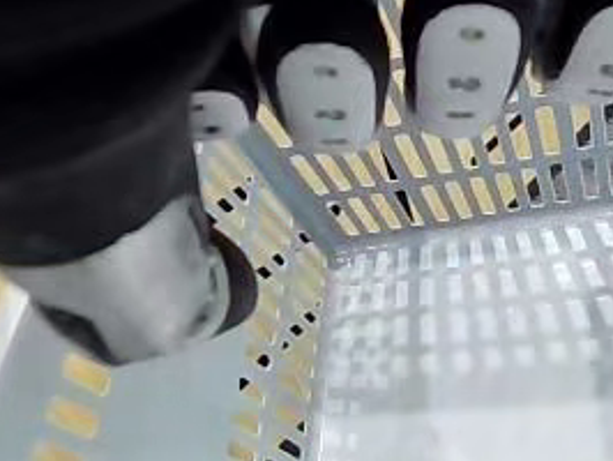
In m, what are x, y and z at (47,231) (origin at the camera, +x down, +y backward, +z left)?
(0.000, -0.066, 0.024)

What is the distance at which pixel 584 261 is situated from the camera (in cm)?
36.2

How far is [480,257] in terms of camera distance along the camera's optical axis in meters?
0.387

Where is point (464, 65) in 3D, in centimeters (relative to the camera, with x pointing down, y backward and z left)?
(-2.1, -8.6, -2.0)

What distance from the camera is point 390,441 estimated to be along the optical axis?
357mm

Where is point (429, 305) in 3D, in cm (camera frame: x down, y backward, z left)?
(4.0, -38.5, -6.8)

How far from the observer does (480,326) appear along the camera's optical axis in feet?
1.212

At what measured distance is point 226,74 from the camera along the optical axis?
86 mm

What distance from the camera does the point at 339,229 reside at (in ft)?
1.345

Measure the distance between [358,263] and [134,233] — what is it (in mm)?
339

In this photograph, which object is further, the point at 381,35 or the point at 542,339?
the point at 542,339

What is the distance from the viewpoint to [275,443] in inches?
13.54

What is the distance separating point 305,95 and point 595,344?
0.972ft

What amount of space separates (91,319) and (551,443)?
0.292 meters

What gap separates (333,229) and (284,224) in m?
0.050

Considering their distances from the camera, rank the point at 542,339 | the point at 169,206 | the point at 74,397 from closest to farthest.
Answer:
1. the point at 169,206
2. the point at 74,397
3. the point at 542,339

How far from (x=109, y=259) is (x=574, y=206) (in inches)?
13.37

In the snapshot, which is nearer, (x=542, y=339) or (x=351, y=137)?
(x=351, y=137)

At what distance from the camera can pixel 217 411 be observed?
1.023ft

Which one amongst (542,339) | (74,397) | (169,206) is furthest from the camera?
(542,339)

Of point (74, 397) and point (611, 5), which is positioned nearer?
point (611, 5)

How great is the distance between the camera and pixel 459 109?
0.098 meters

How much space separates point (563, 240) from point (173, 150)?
33.9 cm
